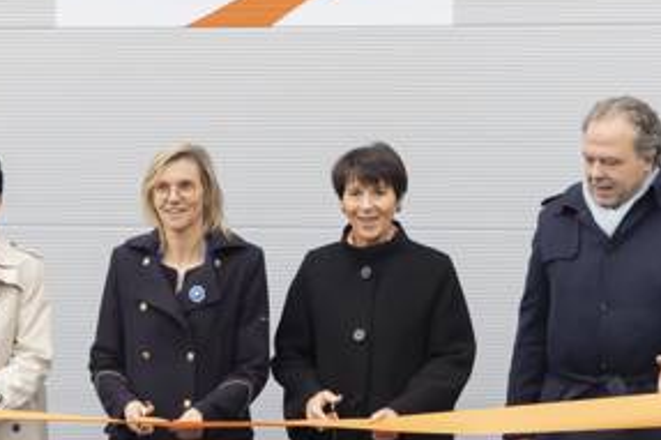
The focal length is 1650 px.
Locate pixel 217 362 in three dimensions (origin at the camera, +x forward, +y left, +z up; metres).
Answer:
(4.70, 0.32, -0.41)

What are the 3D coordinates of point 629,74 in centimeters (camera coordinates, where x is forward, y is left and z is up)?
(661, -117, 57)

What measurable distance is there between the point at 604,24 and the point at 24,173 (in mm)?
2418

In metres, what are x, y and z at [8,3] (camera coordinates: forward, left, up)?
(6.80, 1.33, 0.90)

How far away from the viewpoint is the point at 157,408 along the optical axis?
4.67 m

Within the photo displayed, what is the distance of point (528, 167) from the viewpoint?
6.66 meters

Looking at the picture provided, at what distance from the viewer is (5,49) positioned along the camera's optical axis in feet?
22.3

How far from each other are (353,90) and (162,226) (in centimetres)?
207

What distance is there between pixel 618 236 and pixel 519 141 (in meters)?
1.97

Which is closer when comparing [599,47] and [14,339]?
[14,339]

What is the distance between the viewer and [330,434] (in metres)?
4.64

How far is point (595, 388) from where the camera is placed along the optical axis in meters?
4.74

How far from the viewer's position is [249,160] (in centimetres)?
673

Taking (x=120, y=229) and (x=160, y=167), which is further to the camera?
(x=120, y=229)

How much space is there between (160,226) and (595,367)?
4.30 feet

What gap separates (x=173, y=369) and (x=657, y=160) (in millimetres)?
1489

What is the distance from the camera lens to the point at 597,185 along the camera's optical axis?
4707 mm

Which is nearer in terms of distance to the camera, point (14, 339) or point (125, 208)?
point (14, 339)

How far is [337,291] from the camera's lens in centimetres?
469

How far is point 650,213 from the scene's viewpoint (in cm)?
474

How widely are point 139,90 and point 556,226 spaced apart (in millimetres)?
2442
